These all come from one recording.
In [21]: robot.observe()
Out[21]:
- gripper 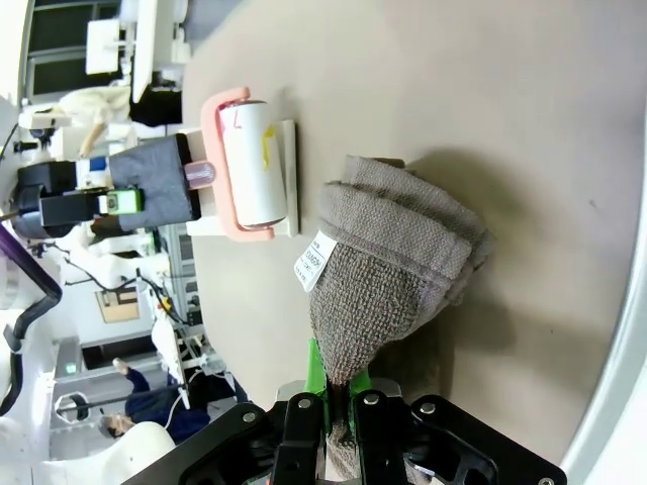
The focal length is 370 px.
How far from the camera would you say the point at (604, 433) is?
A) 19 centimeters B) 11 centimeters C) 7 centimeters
B) 11 centimeters
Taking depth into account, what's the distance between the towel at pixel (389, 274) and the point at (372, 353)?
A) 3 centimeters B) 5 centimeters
A) 3 centimeters
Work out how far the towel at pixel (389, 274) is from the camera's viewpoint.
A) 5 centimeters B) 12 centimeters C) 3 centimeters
B) 12 centimeters
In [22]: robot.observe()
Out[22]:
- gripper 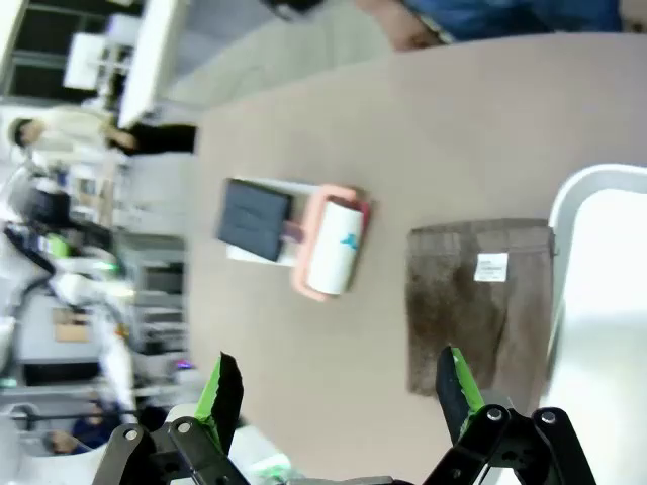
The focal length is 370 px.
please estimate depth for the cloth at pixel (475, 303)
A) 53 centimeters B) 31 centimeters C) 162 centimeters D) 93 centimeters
B) 31 centimeters
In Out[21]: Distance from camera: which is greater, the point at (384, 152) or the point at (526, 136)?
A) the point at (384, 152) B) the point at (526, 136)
A) the point at (384, 152)
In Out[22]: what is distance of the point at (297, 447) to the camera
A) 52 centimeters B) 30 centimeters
A) 52 centimeters
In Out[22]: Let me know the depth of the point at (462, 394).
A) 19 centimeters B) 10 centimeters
B) 10 centimeters
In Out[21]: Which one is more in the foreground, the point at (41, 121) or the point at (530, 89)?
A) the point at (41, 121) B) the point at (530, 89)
B) the point at (530, 89)
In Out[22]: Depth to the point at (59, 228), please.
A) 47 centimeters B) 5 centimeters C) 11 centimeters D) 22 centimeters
A) 47 centimeters
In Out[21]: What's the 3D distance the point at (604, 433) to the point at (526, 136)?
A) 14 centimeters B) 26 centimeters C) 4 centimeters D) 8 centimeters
A) 14 centimeters
